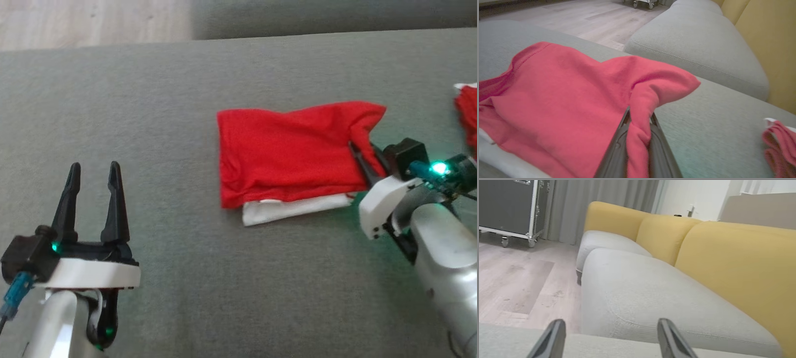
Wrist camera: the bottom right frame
1. what depth is the point at (623, 248) at
Answer in centimeters. Roughly is fine. Use a full sentence.
The depth of the point at (623, 248) is 182 cm.
2. Is it the point at (692, 225) or the point at (696, 208) that's closer to the camera? Use a full sentence.
Of the point at (692, 225) and the point at (696, 208), the one in front from the camera's view is the point at (692, 225).
3. Where along the depth axis is the point at (534, 299), counting from the camera? Answer in centimeters. Roughly is fine. Use a full sentence.
Judging by eye, the point at (534, 299) is 131 cm from the camera.
4. Please estimate how far the point at (665, 217) lies from the point at (599, 220). Answer in centimeters. Roughly is fine. Use a full sentence.
The Euclidean distance from the point at (665, 217) to the point at (599, 220) measures 86 cm.
